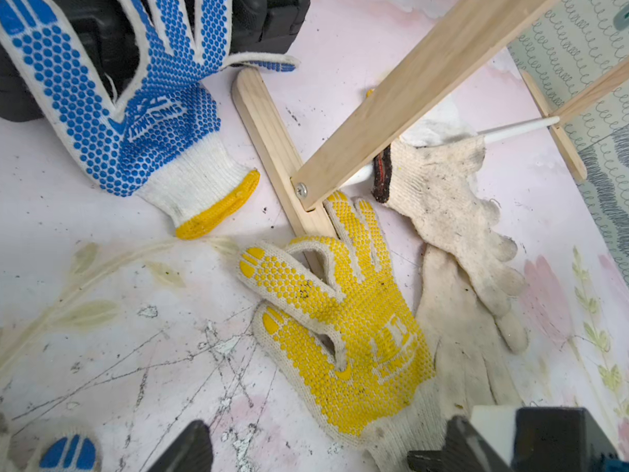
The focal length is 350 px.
between point column 110, row 100 and point column 465, row 403 which is further from camera -> Point column 465, row 403.
Range to point column 78, row 453, in meters? -> 0.160m.
Depth of point column 4, row 441 from the viewer, in meters? -> 0.151m.
Distance of point column 174, row 374 from the lens, in meters? -> 0.203m.
Work out how far point column 78, row 453 is from point column 110, row 100. Measure in meters. -> 0.165m.
Distance between point column 174, row 374 and point column 4, row 441 please
Measure in meters. -> 0.073m.
What depth would a depth sensor at the camera report for point column 291, row 413, in meters? -> 0.227m.
Point column 364, row 437 is how far from the camera, in meters? -> 0.239m.
